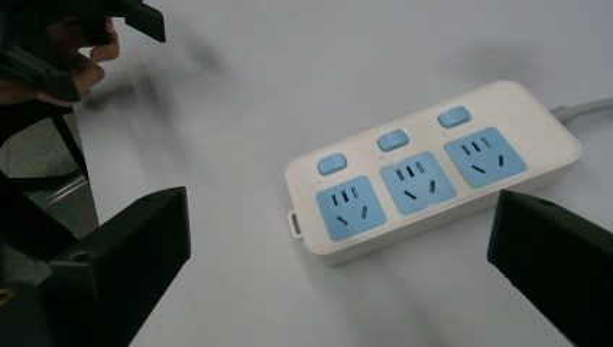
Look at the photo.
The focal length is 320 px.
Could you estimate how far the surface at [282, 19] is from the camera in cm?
~35.3 cm
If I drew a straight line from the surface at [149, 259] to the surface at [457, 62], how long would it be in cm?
~27.3 cm
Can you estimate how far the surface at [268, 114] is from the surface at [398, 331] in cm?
~19.8 cm
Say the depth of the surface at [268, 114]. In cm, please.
~28.3 cm
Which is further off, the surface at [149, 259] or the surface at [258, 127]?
the surface at [258, 127]
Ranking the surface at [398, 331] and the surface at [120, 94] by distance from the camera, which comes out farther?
the surface at [120, 94]
